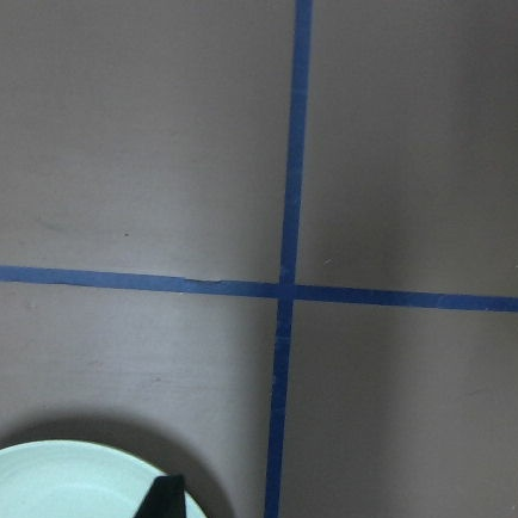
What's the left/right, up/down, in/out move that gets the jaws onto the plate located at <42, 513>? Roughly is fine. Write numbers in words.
left by eight inches; down by five inches; forward by eight inches

